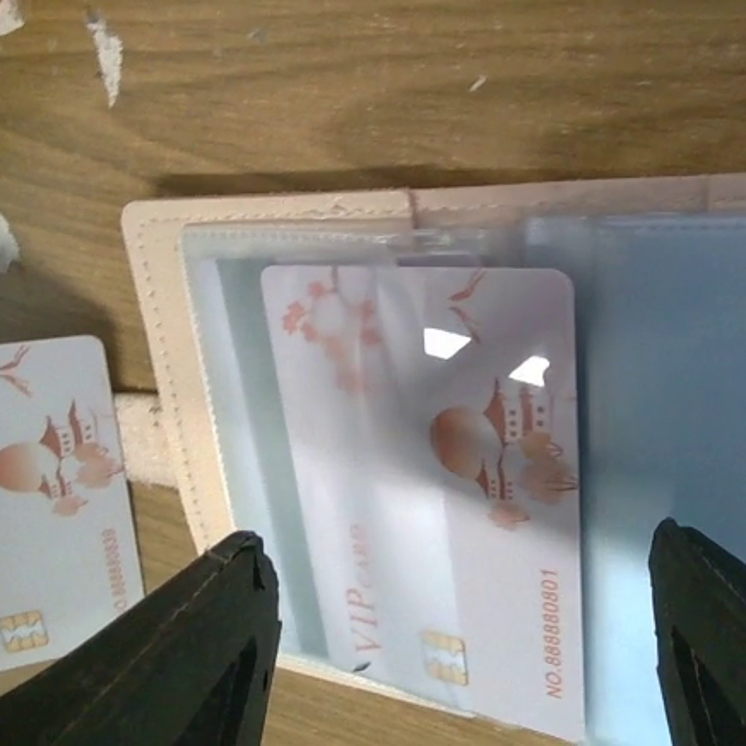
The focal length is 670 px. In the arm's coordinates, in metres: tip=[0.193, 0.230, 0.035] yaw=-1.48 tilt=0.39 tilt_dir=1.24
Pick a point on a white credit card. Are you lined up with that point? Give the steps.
White credit card: at (426, 377)
Where the gripper would land: (500, 508)
Error right in the picture ≈ -0.012 m
Error up in the picture ≈ 0.022 m
Picture right, in the arm's axes = (cos(yaw), sin(yaw)) = (cos(-1.48), sin(-1.48)) = (0.091, -0.996)
Picture up, in the arm's axes = (-sin(yaw), cos(yaw)) = (0.996, 0.091)
Move = error right × picture right + error up × picture up = -0.012 × (0.091, -0.996) + 0.022 × (0.996, 0.091) = (0.021, 0.014) m
Target = tip + move = (0.193, 0.230) + (0.021, 0.014) = (0.214, 0.244) m
Length of the move = √(0.021² + 0.014²) = 0.025 m
Lined up (within 0.02 m)? 0.025 ≥ 0.02, so no
